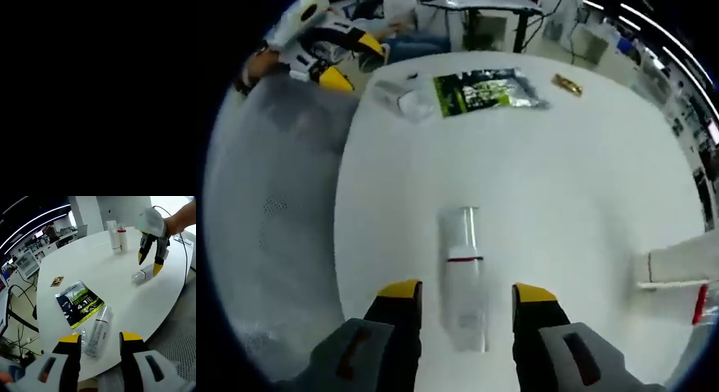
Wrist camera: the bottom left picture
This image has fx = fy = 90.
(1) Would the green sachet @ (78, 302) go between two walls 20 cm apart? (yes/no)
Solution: yes
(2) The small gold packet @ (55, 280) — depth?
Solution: about 37.7 cm
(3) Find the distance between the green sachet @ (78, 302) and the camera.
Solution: about 26.2 cm
